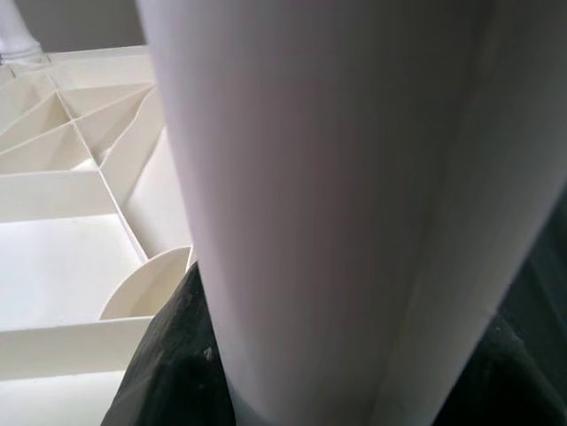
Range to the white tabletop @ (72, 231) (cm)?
20 centimeters
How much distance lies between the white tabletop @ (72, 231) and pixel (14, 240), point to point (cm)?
3 centimeters
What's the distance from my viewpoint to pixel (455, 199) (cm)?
5 centimeters
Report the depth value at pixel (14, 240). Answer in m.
0.20 meters
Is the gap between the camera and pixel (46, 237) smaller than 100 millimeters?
No
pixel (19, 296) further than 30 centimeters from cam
No
